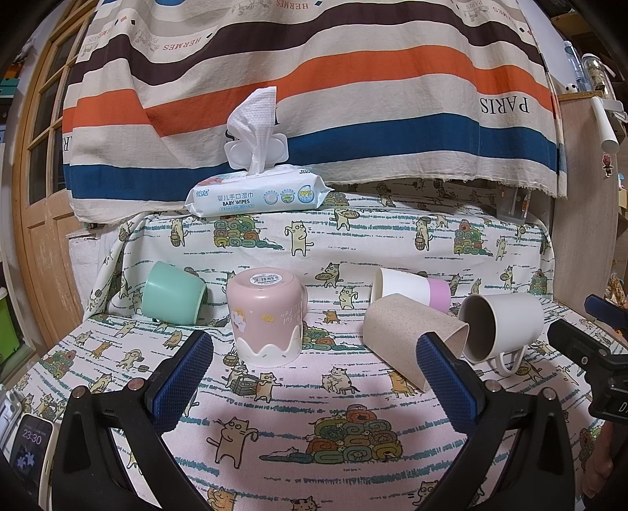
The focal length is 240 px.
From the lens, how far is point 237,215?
1.136 feet

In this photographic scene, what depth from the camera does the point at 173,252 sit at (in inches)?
13.89

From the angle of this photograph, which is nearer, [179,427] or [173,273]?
[179,427]

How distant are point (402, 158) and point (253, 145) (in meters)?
0.25

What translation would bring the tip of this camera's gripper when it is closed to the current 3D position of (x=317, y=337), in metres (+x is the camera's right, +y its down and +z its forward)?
(0.007, 0.061, 0.172)

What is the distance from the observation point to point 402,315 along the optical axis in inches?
9.10

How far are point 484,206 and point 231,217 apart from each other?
56.2 centimetres

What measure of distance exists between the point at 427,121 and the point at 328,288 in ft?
1.06

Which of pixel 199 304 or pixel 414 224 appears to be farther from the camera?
pixel 414 224

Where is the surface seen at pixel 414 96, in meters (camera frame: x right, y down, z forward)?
(0.171, -0.278, 0.309)

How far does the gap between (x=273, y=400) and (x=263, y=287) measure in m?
0.11

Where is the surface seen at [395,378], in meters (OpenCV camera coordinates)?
(0.087, 0.122, 0.223)

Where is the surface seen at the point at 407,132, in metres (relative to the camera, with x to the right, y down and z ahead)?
(0.161, -0.221, 0.345)

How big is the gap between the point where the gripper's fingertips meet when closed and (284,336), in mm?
120

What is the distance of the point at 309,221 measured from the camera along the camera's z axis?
34.7 centimetres

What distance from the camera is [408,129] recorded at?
342mm

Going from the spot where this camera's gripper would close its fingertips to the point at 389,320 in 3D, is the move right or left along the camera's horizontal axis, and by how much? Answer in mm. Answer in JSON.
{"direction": "right", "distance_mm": 79}

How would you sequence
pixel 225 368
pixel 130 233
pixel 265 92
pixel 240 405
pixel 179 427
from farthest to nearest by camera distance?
pixel 130 233, pixel 265 92, pixel 225 368, pixel 240 405, pixel 179 427

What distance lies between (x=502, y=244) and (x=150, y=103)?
0.70 metres

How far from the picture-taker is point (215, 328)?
316 mm

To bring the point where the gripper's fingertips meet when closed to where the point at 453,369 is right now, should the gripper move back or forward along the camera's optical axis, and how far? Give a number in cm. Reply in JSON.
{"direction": "back", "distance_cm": 5.8}

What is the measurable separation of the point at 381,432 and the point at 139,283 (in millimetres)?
429

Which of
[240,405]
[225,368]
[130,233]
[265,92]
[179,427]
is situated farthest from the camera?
[130,233]

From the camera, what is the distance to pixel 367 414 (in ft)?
0.60

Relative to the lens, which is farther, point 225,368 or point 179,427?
point 225,368

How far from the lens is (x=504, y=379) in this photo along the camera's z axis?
7.35 inches

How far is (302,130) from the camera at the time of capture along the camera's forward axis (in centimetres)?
37.8
